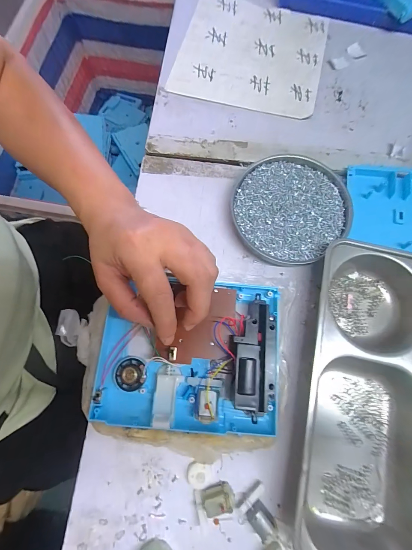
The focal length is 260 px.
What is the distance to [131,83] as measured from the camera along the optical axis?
1107 millimetres

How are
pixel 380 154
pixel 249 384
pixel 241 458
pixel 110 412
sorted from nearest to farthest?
pixel 249 384
pixel 110 412
pixel 241 458
pixel 380 154

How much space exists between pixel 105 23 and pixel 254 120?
970 mm

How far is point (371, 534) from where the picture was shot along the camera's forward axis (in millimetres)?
228

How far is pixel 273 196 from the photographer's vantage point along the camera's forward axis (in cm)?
31.5

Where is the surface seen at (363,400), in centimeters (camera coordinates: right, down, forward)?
(16.0, 12.7, 26.2)

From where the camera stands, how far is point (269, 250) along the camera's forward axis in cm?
29.5

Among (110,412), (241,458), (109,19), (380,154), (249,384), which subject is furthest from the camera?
(109,19)

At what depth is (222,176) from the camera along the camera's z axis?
0.338 metres

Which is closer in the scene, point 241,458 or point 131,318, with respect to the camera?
point 131,318

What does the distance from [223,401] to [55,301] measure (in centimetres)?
30.6

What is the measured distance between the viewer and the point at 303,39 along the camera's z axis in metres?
0.391

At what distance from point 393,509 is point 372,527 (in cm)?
2.6

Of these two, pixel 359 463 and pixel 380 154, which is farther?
pixel 380 154

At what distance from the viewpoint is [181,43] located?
0.406 metres

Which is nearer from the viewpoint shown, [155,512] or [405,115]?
[155,512]

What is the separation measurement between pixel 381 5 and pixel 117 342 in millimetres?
600

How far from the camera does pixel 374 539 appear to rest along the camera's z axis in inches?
8.90

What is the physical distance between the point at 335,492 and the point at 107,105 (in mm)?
1291

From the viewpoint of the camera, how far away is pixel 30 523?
0.764 metres

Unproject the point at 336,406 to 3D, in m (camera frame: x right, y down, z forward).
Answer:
(0.133, 0.133, 0.261)

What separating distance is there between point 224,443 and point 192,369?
67 mm

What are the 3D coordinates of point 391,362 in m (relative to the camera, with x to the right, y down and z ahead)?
(0.175, 0.083, 0.244)
